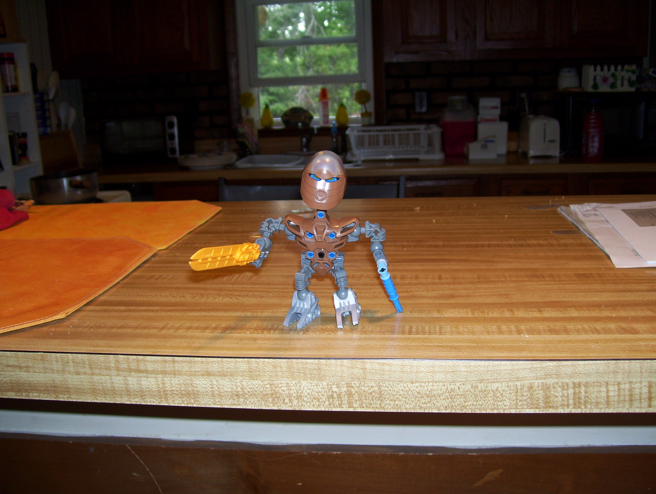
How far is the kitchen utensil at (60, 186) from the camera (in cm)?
244.7
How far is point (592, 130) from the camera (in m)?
2.809
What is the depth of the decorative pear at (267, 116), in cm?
354.6
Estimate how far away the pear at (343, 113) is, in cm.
349.3
